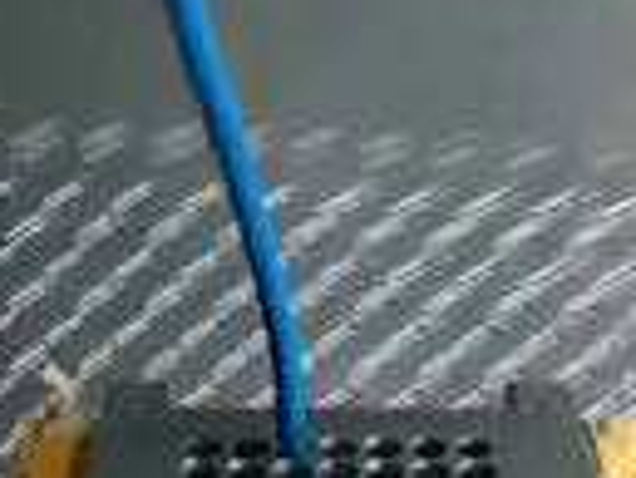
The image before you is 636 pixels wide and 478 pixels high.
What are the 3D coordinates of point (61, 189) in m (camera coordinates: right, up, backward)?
(-0.073, 0.014, -0.423)

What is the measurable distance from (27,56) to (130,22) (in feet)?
0.101

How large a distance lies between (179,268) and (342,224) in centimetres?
4.9

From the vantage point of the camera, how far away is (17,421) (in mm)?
445

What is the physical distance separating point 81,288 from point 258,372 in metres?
0.058

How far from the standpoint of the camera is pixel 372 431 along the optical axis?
0.124 metres

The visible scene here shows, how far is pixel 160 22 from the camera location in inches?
16.07

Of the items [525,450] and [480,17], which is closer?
[525,450]

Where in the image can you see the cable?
(209, 46)

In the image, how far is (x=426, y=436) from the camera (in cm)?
12.3

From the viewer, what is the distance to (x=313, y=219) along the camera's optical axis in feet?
1.386

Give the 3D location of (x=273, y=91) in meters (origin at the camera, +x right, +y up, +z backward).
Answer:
(-0.012, 0.041, -0.412)

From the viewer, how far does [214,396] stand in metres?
0.440

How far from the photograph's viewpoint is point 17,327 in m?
0.436

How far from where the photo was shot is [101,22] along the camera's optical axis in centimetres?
40.9

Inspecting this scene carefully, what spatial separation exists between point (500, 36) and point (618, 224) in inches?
2.50
